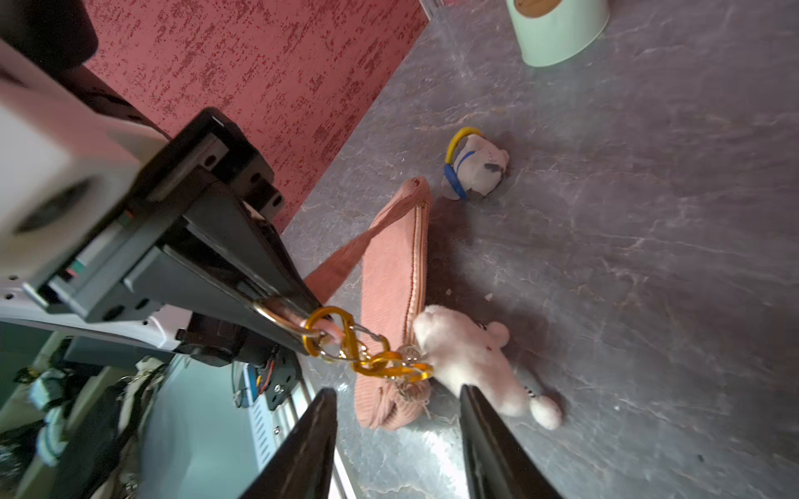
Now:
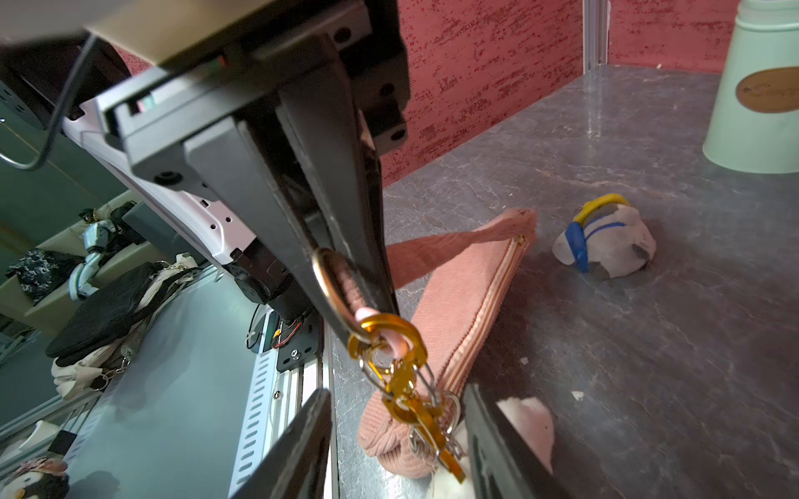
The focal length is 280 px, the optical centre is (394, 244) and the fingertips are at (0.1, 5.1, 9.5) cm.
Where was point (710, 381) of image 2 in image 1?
[563, 239]
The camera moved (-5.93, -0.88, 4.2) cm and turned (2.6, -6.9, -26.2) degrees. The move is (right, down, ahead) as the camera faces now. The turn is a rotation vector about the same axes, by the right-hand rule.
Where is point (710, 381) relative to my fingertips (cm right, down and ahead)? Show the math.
Match in image 1: (563, 239)
Lens distortion: small
Corrected for the turn = (563, 239) rotated by (-2.6, 6.9, 26.2) degrees = (593, 341)
Disparity in x = 593 - 710 = -117 px
Pixels from centre = 593 - 394 = 199 px
Depth = (focal length * move right - pixels from centre * move ahead) / disparity = (280 * (-5.93) - 199 * 4.2) / (-117) = (-1660.4 - 835.8) / (-117) = -2496.2 / (-117) = 21.3 cm
Right of the camera ~ 24.1 cm
Down from the camera ~ 9.8 cm
From the fingertips = (right, down, depth) - fingertips = (24.1, 9.8, 21.3) - (0.1, 5.1, 9.5) = (24.0, 4.7, 11.8) cm
Between the fingers? no
